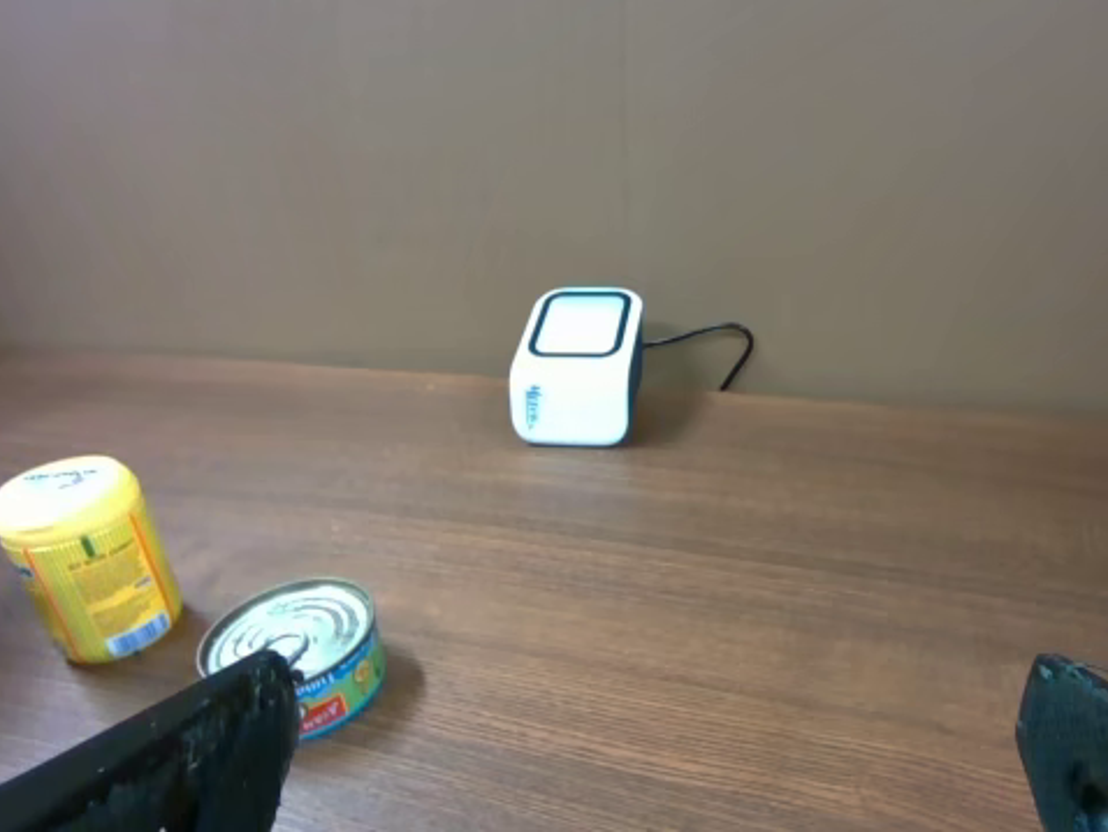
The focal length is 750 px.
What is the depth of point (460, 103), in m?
0.616
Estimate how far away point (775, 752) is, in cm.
30.6
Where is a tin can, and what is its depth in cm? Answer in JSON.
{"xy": [307, 622], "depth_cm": 34.0}
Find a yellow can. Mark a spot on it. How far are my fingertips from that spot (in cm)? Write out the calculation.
Where the fingertips would meet: at (656, 688), depth ≈ 9.5 cm
Yellow can: at (70, 515), depth ≈ 33.6 cm
Forward = object depth - fingertip depth = 33.6 - 9.5 = 24.1 cm
Right of the fingertips ≈ -26.5 cm
Down from the fingertips ≈ 1.2 cm
Total distance = sqrt(forward^2 + right^2 + down^2) = sqrt(24.1^2 + (-26.5)^2 + 1.2^2) = 35.8 cm
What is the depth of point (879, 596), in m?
0.393
